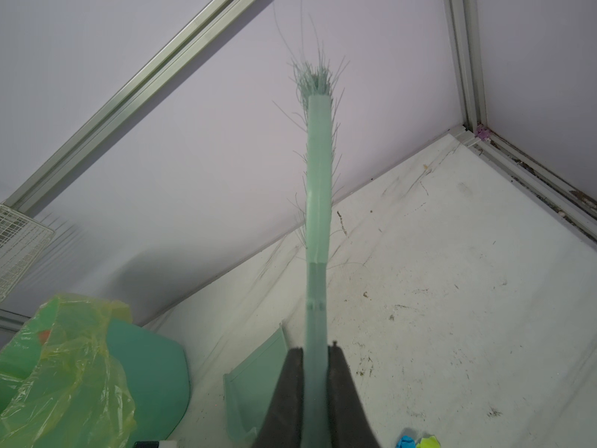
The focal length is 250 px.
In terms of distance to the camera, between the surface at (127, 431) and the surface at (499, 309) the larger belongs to the surface at (127, 431).
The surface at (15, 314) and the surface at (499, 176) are 115.7cm apart.
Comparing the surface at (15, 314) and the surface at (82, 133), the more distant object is the surface at (15, 314).
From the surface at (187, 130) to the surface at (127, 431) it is 45.8cm.
